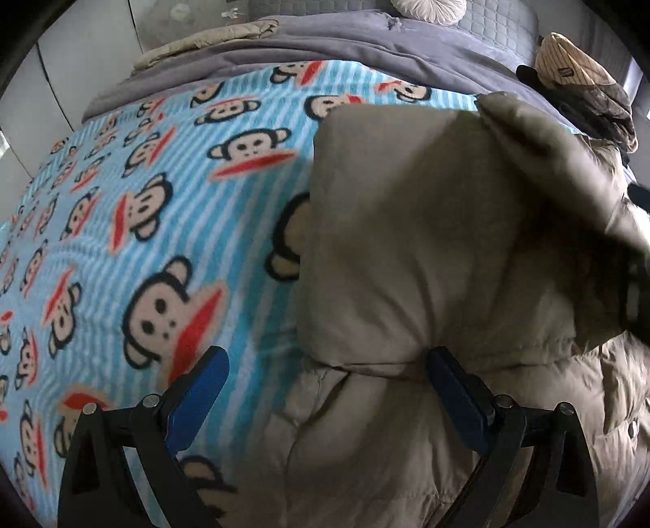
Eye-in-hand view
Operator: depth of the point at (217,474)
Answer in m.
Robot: 0.090 m
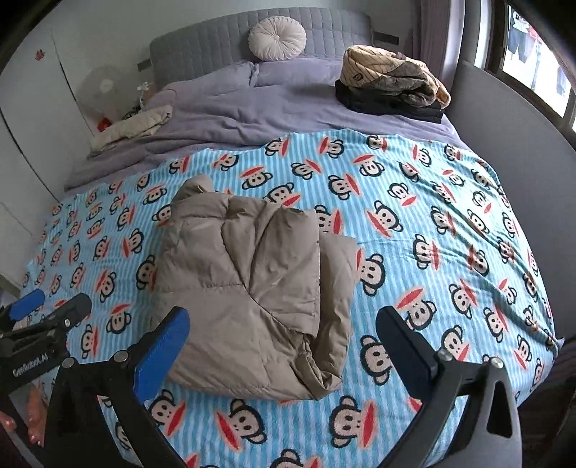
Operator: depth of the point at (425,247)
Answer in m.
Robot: 0.390 m
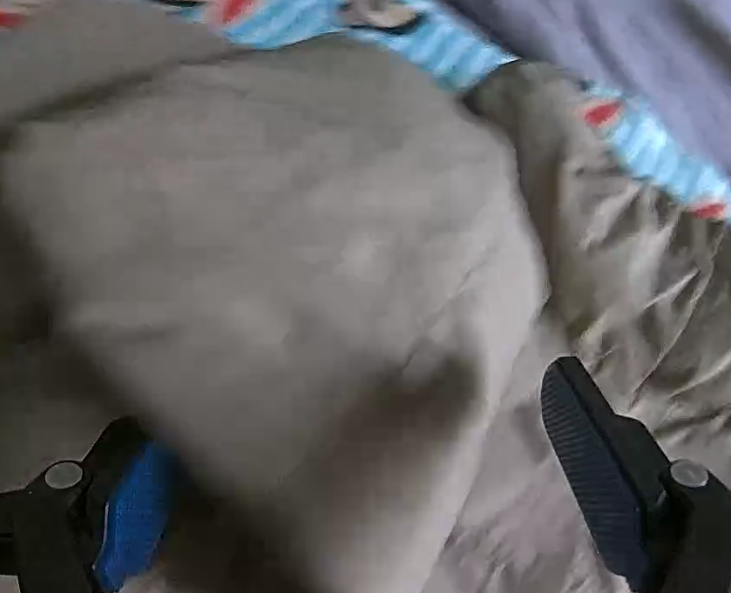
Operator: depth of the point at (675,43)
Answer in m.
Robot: 0.511 m
